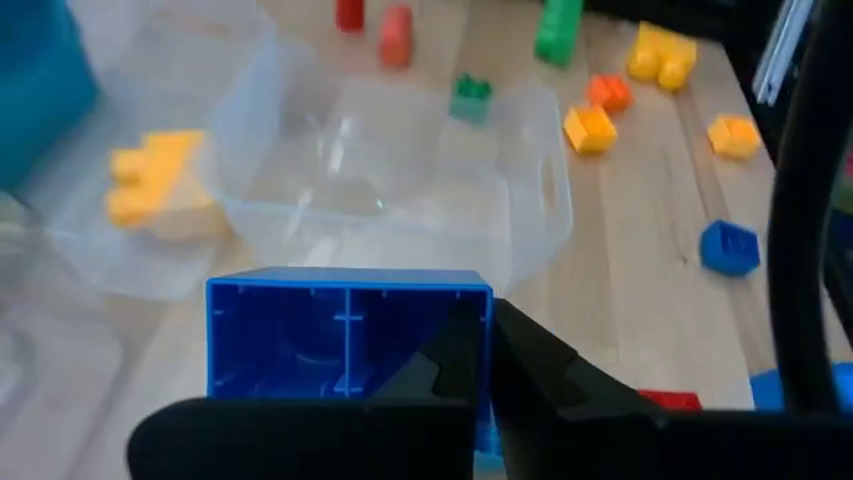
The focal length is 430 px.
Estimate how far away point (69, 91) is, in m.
0.298
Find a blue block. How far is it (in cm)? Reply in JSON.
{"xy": [729, 254], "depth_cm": 31.9}
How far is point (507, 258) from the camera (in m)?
0.297
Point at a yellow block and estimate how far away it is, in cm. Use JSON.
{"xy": [588, 126], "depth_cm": 37.4}
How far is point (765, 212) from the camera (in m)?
0.380
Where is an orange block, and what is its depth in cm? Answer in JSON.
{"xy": [608, 92], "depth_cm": 40.8}
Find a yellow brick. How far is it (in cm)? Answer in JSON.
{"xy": [733, 132], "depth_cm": 40.1}
